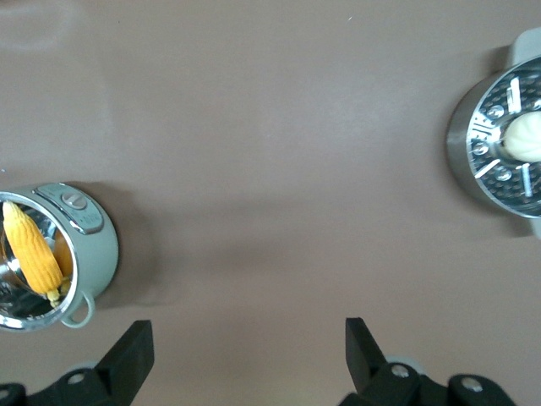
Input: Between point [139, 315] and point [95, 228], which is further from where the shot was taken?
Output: Farther: point [139, 315]
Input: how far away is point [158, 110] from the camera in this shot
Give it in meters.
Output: 0.597 m or so.
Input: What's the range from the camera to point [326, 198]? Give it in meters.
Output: 0.588 m, roughly.
